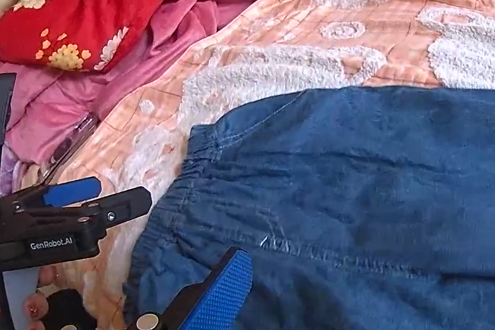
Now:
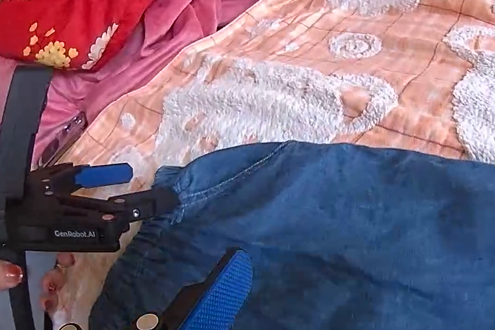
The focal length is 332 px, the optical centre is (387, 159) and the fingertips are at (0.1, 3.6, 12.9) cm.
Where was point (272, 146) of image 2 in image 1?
[293, 94]
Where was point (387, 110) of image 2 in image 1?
[379, 65]
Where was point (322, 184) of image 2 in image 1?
[340, 111]
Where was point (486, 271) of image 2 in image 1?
[470, 155]
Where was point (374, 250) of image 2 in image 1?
[384, 145]
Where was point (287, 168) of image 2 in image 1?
[311, 103]
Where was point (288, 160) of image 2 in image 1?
[311, 99]
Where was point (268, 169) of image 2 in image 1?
[294, 107]
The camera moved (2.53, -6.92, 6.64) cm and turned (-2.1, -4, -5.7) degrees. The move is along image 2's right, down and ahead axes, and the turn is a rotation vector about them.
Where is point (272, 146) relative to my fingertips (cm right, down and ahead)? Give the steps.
Match in image 1: (293, 94)
Lens distortion: small
Without the rotation = (293, 94) rotated by (2.1, 4, 5.7) degrees = (324, 75)
Parallax in y = 75 - 146 = -71 px
Pixels from centre = 75 - 159 = -84 px
Depth = (focal length * move down - pixels from centre * move ahead) / parallax = (332 * (-6.92) - (-84) * 6.64) / (-71) = (-2297.44 - (-557.76)) / (-71) = -1739.68 / (-71) = 24.5 cm
Right of the camera ~ -8.8 cm
Down from the camera ~ -1.0 cm
From the fingertips = (right, down, depth) - fingertips = (-8.8, -1.0, 24.5) - (0.1, 3.6, 12.9) = (-8.9, -4.6, 11.6) cm
Between the fingers? no
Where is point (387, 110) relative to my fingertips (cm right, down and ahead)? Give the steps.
Match in image 1: (379, 65)
Lens distortion: small
Without the rotation = (379, 65) rotated by (2.1, 4, 5.7) degrees = (412, 52)
Parallax in y = 52 - 110 = -58 px
Pixels from centre = 52 - 159 = -107 px
Depth = (focal length * move down - pixels from centre * move ahead) / parallax = (332 * (-6.92) - (-107) * 6.64) / (-58) = (-2297.44 - (-710.48)) / (-58) = -1586.96 / (-58) = 27.4 cm
Right of the camera = (x - centre x) * depth / focal length = (387 - 387) * 27.4 / 332 = 0.0 cm
Down from the camera = (y - centre y) * depth / focal length = (110 - 159) * 27.4 / 332 = -4.0 cm
From the fingertips = (right, down, depth) - fingertips = (0.0, -4.0, 27.4) - (0.1, 3.6, 12.9) = (-0.1, -7.6, 14.5) cm
Between the fingers? no
